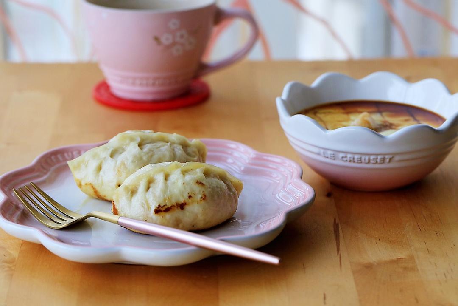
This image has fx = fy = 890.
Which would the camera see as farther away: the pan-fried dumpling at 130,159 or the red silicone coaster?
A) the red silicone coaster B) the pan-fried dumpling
A
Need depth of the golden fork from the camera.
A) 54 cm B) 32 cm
A
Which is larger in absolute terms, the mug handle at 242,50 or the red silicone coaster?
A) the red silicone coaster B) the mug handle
A
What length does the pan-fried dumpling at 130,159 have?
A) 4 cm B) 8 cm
B
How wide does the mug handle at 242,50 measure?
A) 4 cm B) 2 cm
A
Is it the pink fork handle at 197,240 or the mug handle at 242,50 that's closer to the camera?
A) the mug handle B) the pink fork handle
B
